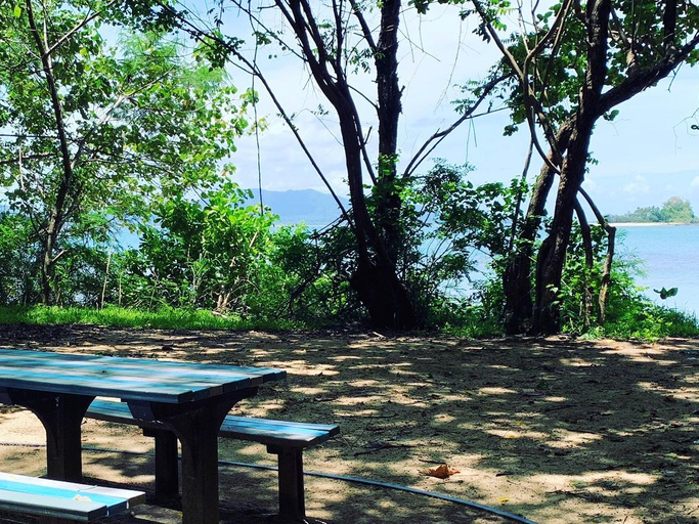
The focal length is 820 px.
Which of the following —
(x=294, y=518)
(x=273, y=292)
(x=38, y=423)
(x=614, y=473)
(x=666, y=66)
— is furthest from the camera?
(x=273, y=292)

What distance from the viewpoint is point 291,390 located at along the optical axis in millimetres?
6661

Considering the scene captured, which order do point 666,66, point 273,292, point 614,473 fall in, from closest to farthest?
point 614,473 → point 666,66 → point 273,292

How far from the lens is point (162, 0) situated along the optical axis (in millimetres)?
10459

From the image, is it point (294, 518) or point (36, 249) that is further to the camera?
point (36, 249)

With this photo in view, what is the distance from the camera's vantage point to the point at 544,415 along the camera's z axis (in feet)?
19.3

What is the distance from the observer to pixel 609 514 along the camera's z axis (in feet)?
12.6

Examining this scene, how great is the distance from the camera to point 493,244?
10.6 meters

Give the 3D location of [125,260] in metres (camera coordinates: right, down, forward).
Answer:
(-3.68, -0.03, 13.47)

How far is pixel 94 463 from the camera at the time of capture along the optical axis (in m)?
4.71

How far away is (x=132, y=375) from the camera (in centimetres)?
351

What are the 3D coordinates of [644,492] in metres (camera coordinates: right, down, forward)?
(1.48, 1.16, 4.17)

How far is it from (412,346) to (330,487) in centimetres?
481

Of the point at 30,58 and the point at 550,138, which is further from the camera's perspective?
the point at 30,58

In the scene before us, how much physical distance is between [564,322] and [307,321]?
331 centimetres

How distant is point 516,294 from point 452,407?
4.35 metres

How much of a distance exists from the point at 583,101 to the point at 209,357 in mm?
5088

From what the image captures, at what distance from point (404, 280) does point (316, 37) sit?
3268 mm

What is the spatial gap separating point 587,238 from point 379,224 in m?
2.62

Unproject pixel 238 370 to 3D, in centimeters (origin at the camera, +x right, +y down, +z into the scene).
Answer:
(-49, 48, 365)

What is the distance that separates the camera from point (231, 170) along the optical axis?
1657 cm

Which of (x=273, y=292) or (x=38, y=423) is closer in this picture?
(x=38, y=423)

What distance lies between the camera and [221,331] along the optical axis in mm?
10387
